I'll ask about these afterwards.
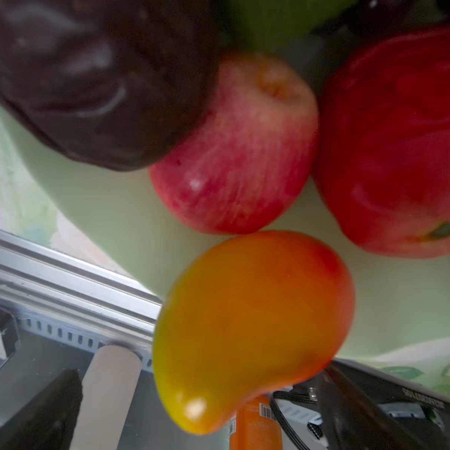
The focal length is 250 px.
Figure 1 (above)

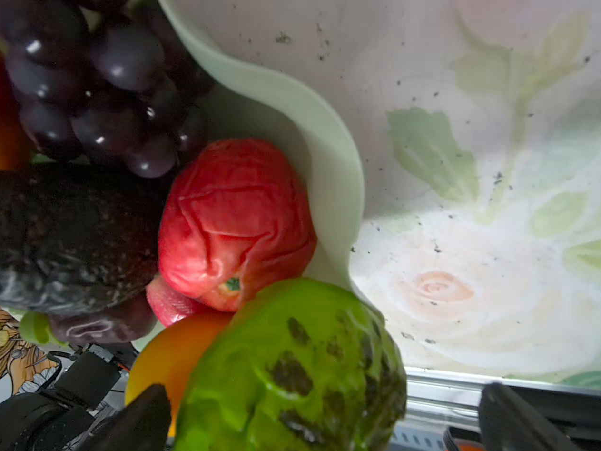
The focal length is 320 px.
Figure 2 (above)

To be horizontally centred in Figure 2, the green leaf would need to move left.
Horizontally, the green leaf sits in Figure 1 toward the right.
